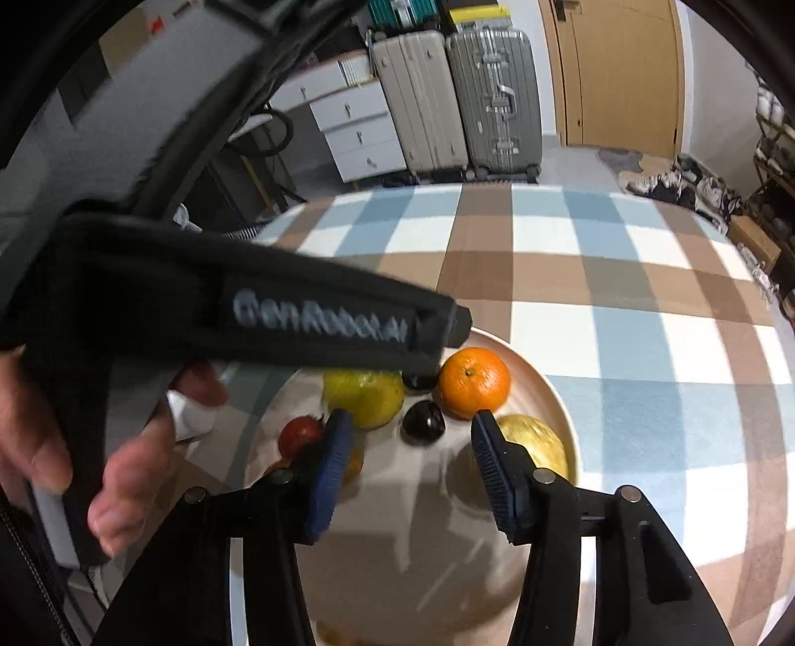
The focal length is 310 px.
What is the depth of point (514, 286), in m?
0.240
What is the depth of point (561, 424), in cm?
14.3
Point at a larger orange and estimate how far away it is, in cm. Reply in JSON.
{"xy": [473, 380], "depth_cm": 16.0}
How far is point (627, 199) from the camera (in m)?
0.282
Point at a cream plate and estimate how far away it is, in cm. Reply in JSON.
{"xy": [412, 564], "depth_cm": 13.7}
